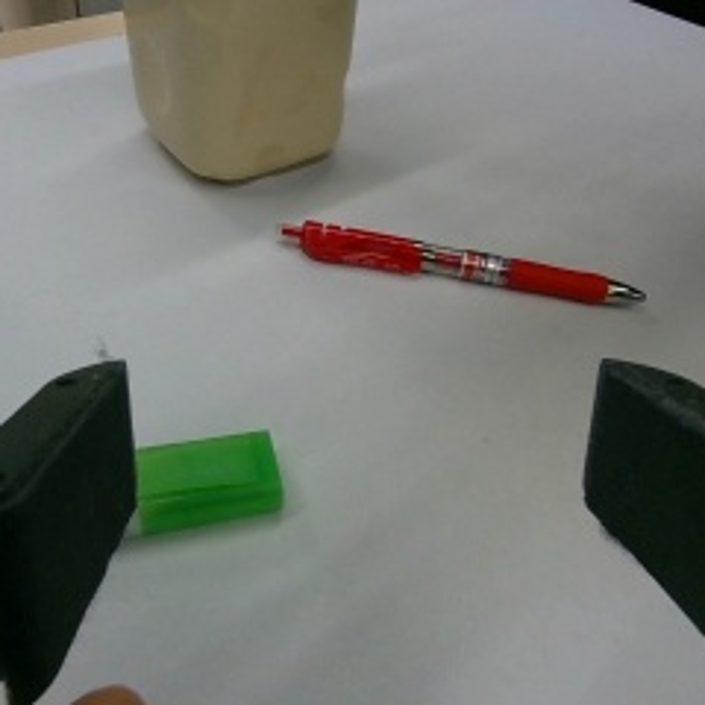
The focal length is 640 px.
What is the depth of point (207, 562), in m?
0.17
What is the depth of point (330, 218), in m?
0.29
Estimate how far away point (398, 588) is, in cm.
17.1
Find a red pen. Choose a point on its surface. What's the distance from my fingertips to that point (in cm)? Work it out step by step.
Where the fingertips would meet: pixel (365, 395), depth ≈ 11.4 cm
Red pen: pixel (339, 245), depth ≈ 26.1 cm
Forward = object depth - fingertip depth = 26.1 - 11.4 = 14.7 cm
Right of the fingertips ≈ 0.2 cm
Down from the fingertips ≈ -5.1 cm
Distance = √(forward² + right² + down²) = √(14.7² + 0.2² + (-5.1)²) = 15.6 cm
